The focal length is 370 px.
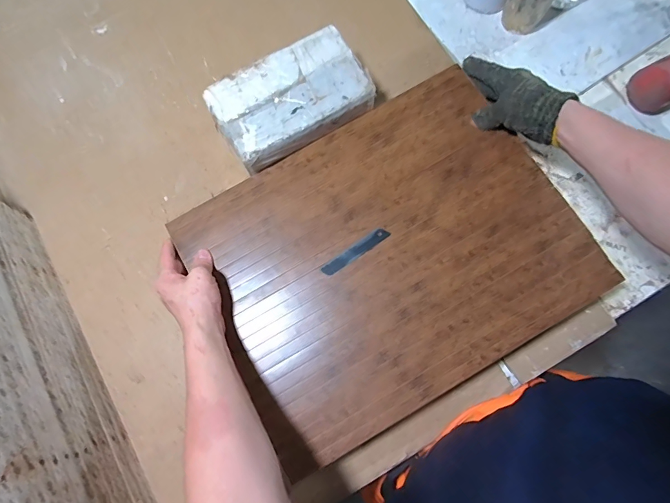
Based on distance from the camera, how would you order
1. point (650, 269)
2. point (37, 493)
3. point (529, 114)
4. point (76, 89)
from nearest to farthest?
point (37, 493), point (529, 114), point (650, 269), point (76, 89)

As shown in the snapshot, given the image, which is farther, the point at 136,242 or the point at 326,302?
the point at 136,242

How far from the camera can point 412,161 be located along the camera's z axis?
505 mm

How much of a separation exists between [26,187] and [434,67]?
2.172 ft

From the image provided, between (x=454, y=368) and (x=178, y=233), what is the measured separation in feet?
1.266

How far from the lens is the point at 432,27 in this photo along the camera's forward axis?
0.627m

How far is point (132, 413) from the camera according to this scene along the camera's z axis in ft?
1.616

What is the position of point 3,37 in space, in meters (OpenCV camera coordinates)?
(-0.557, -0.359, 0.624)

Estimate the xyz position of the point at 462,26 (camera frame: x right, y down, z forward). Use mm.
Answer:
(209, -368, 622)

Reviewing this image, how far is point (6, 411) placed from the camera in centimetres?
35.5

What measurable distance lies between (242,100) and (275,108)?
0.143ft

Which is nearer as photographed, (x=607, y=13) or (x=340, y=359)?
(x=340, y=359)

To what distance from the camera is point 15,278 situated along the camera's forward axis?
464mm

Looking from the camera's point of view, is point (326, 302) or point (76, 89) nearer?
point (326, 302)

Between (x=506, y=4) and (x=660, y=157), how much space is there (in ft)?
1.204

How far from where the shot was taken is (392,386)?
43.4 cm

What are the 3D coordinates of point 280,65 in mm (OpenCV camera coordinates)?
(-73, -246, 497)

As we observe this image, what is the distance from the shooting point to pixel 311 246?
48.2 centimetres

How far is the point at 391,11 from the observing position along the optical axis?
0.632 m

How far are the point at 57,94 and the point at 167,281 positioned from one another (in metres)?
0.419

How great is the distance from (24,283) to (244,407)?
13.71 inches

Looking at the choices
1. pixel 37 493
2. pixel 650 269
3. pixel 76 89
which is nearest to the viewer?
pixel 37 493

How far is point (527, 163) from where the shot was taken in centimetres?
50.0
